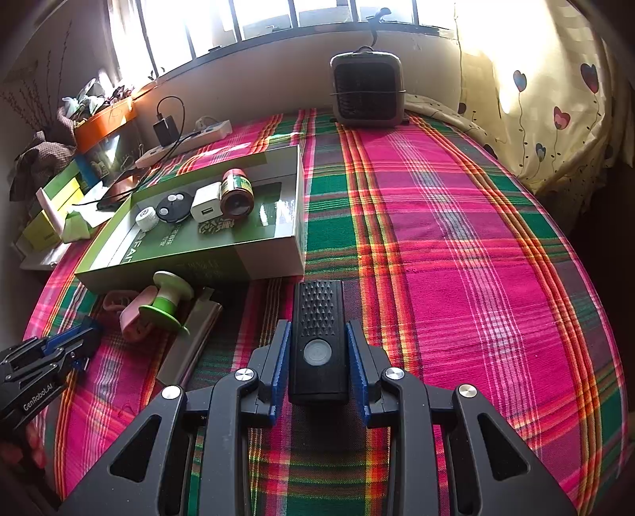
How wide do my fingers need to spread to hold the round button? Tell me briefly.
Answer: Maybe 1.2 cm.
What's the distance between the small grey heater at (367, 89) and the round button at (317, 353)? Answer in a sentence.
Answer: They're about 36.9 cm apart.
Tell me the distance from the viewpoint to the small grey heater. Answer in a sentence.
Answer: The camera is 29.4 cm from the small grey heater.
